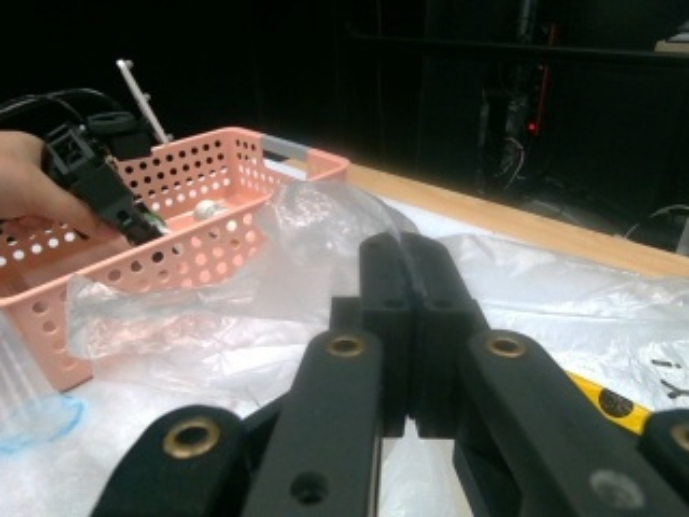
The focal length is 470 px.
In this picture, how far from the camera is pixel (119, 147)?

38.6 centimetres.

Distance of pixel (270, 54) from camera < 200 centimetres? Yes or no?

Yes.

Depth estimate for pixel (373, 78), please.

156.8 centimetres.

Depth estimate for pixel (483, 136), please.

186.4 centimetres.

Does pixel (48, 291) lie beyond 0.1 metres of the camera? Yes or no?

Yes.

